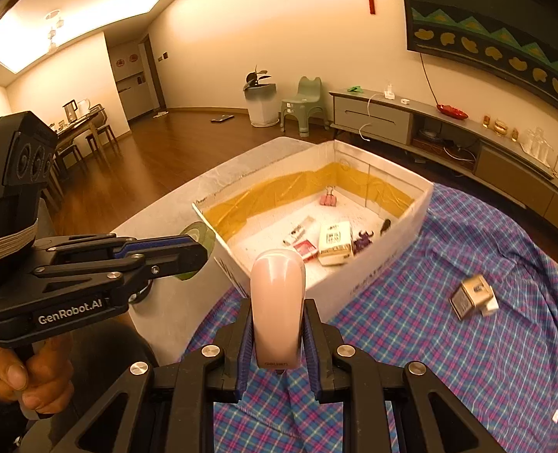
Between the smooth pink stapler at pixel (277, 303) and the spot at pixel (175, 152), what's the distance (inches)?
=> approx 98.6 in
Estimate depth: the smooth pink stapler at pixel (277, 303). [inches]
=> About 3.9 in.
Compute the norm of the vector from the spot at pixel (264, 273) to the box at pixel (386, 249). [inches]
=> roughly 8.8 in
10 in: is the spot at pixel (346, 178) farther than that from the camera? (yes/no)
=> yes
